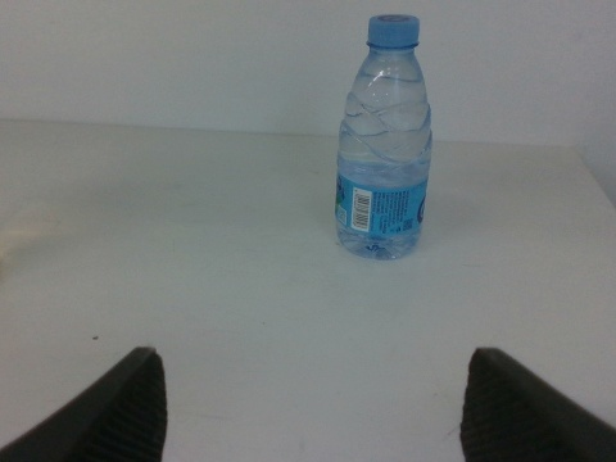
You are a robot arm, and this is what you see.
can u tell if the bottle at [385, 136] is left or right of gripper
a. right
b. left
a
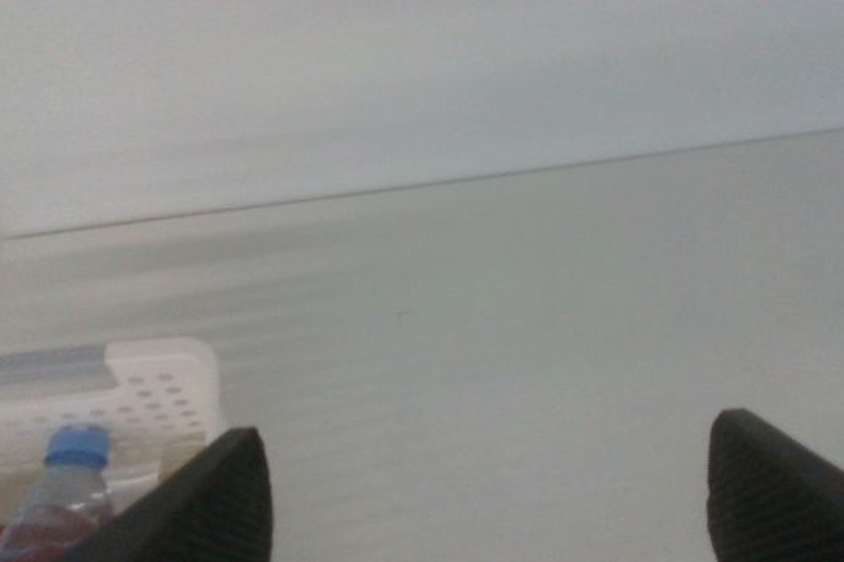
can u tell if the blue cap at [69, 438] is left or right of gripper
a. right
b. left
b
